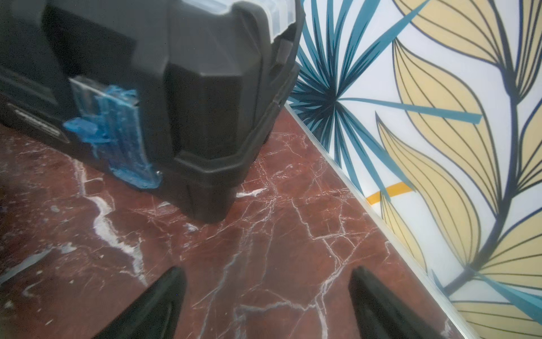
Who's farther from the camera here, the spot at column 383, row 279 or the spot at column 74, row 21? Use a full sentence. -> In terms of distance to the camera, between the spot at column 383, row 279 and the spot at column 74, row 21 the larger belongs to the spot at column 383, row 279.
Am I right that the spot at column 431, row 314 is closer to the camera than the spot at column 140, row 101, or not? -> no
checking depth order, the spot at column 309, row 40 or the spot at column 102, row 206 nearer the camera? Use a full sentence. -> Comparing the spot at column 309, row 40 and the spot at column 102, row 206, the smaller distance from the camera belongs to the spot at column 102, row 206.
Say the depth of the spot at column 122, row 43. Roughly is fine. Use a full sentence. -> In this image, the depth of the spot at column 122, row 43 is roughly 96 millimeters.
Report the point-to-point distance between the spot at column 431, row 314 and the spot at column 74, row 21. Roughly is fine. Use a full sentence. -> In the real scene, the spot at column 431, row 314 and the spot at column 74, row 21 are separated by 370 millimeters, point to point.
